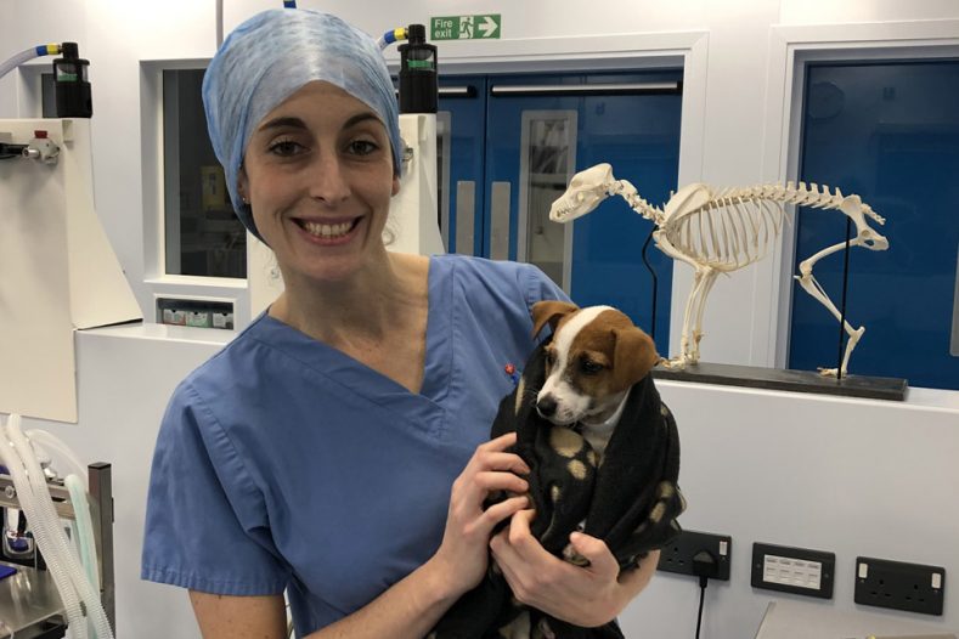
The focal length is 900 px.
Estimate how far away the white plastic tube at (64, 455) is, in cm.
174.9
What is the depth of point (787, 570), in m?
1.552
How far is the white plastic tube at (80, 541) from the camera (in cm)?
164.4
